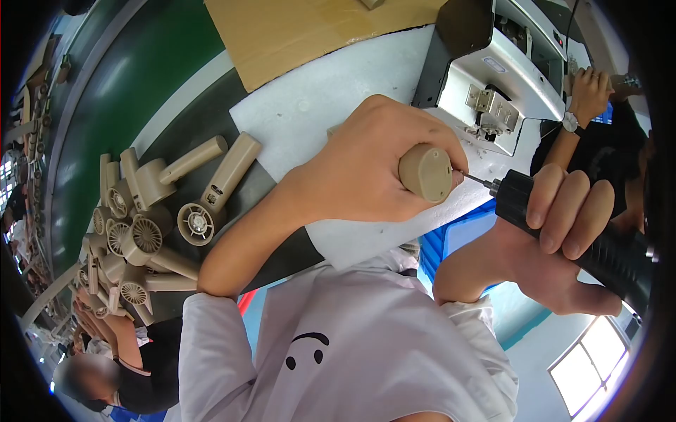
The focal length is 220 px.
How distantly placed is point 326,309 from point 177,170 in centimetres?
27.2

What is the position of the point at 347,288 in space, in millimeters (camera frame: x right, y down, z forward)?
(27, 129, 323)

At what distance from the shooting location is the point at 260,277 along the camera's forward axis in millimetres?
339

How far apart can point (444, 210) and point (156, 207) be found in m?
0.442

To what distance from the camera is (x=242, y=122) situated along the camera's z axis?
0.800 feet

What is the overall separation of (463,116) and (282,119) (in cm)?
20.6

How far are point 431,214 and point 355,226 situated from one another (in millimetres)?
112

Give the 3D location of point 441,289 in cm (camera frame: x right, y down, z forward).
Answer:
(17.5, 13.2, 29.4)

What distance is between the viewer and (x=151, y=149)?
25.7 centimetres

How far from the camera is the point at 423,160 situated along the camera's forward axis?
0.105 meters

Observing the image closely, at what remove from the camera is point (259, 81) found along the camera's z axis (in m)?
0.223

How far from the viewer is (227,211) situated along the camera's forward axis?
0.290m

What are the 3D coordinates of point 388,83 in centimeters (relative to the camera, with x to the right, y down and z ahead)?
(7.1, -15.0, 22.9)

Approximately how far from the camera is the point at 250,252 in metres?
0.193

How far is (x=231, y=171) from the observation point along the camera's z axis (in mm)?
239

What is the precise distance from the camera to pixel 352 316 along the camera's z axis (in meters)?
0.253

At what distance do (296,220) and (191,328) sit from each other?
0.613 ft
